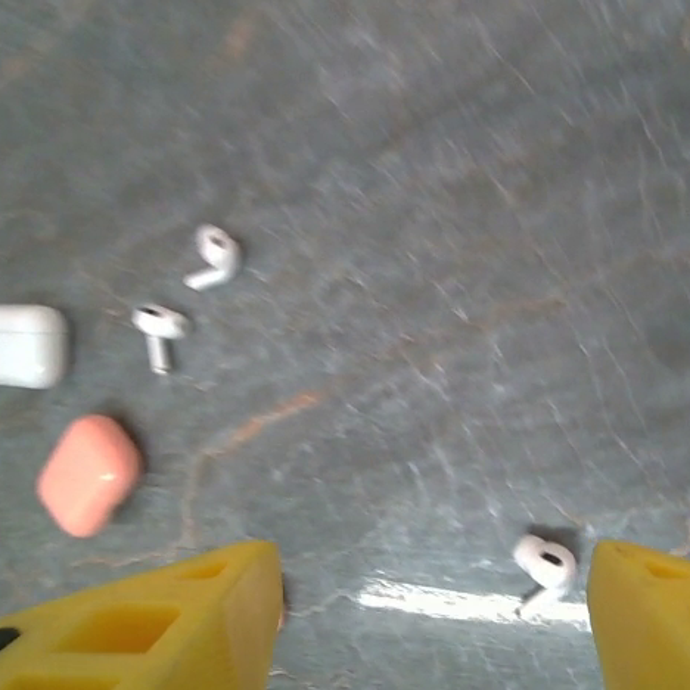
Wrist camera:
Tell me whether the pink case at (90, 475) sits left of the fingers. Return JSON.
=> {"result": true}
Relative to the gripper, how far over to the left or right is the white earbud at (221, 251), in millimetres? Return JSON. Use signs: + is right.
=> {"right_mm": -93}
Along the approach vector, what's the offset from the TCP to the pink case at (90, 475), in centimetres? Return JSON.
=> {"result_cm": 15.6}
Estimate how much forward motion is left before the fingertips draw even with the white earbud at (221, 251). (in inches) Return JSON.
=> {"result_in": 7.0}
